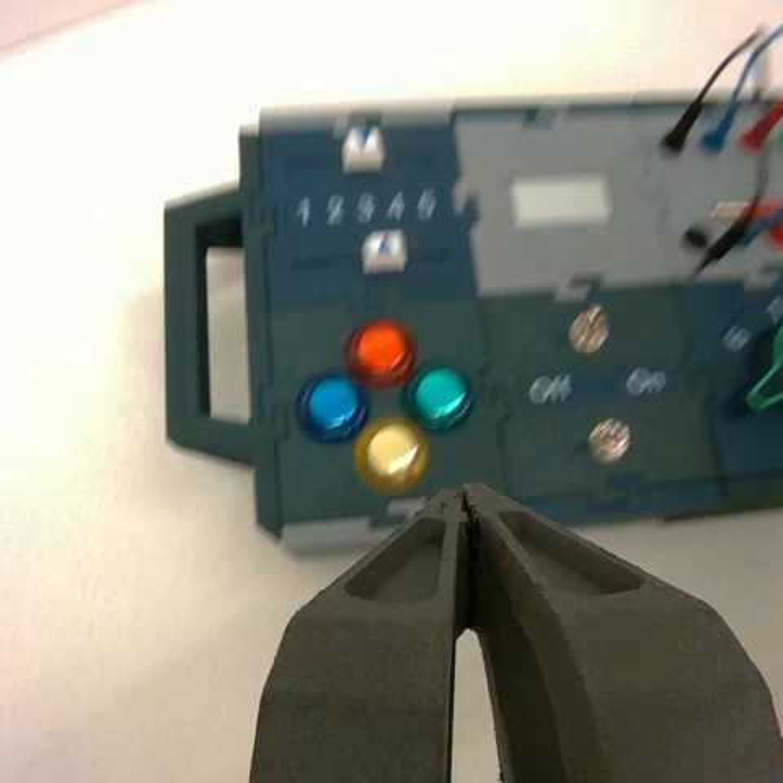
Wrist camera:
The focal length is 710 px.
Input: Do you know how wide the red button at (380, 343) is? No need to be exact. Use a full sentence.
Output: To fit around the red button at (380, 343), the fingers should spread 3 centimetres.
Input: Depth to the red button at (380, 343), please. No need to be exact. Use a full sentence.
Output: In this image, the depth of the red button at (380, 343) is roughly 32 centimetres.
